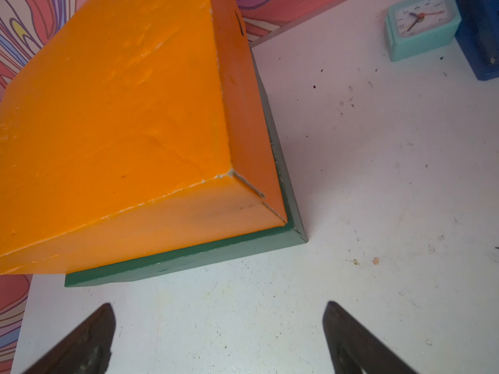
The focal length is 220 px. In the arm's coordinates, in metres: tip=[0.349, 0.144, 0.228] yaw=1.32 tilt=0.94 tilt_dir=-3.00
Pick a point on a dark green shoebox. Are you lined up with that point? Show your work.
Dark green shoebox: pixel (276, 238)
Going straight down, the gripper lands at: (300, 295)
Offset right in the image ≈ -0.001 m
Offset up in the image ≈ 0.050 m
Image right, in the arm's axes = (cos(yaw), sin(yaw)) = (cos(1.32), sin(1.32)) = (0.248, 0.969)
Image up, in the arm's axes = (-sin(yaw), cos(yaw)) = (-0.969, 0.248)
Move = offset right × image right + offset up × image up = -0.001 × (0.248, 0.969) + 0.050 × (-0.969, 0.248) = (-0.049, 0.011) m
Target = tip + move = (0.349, 0.144) + (-0.049, 0.011) = (0.300, 0.155) m
Distance to move = √((-0.049)² + 0.011²) = 0.050 m
Lined up (within 0.02 m)? 0.050 ≥ 0.02, so no
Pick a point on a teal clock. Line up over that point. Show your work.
Teal clock: pixel (421, 24)
Going straight down, the gripper lands at: (300, 295)
Offset right in the image ≈ 0.188 m
Offset up in the image ≈ 0.293 m
Image right, in the arm's axes = (cos(yaw), sin(yaw)) = (cos(1.32), sin(1.32)) = (0.248, 0.969)
Image up, in the arm's axes = (-sin(yaw), cos(yaw)) = (-0.969, 0.248)
Move = offset right × image right + offset up × image up = 0.188 × (0.248, 0.969) + 0.293 × (-0.969, 0.248) = (-0.237, 0.255) m
Target = tip + move = (0.349, 0.144) + (-0.237, 0.255) = (0.112, 0.399) m
Distance to move = √((-0.237)² + 0.255²) = 0.348 m
Lined up before the move (within 0.02 m)? 0.348 ≥ 0.02, so no
